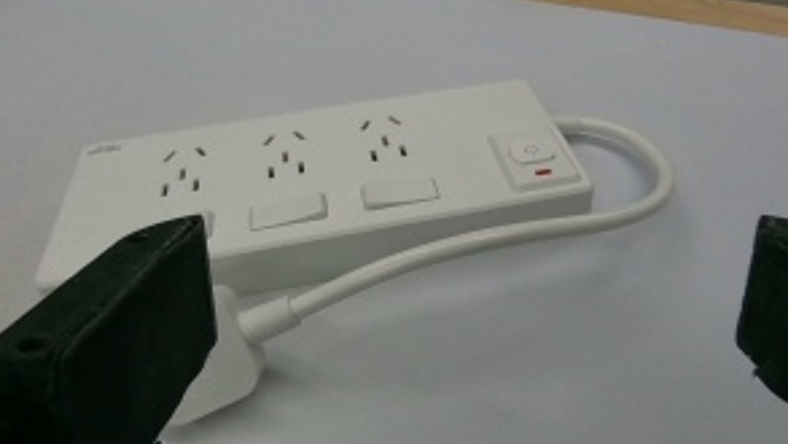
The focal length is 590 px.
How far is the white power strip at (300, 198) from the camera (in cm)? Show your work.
True span ≈ 20.9 cm
Edges: (51, 237), (575, 157)
Span in pixels = √((575 - 51)² + (237 - 157)²) = 530 px
Depth = focal length · true span / span in pixels = 590 · 20.9 / 530 = 23.3 cm
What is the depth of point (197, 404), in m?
0.179
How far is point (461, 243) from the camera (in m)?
0.184
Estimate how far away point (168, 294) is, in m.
0.078
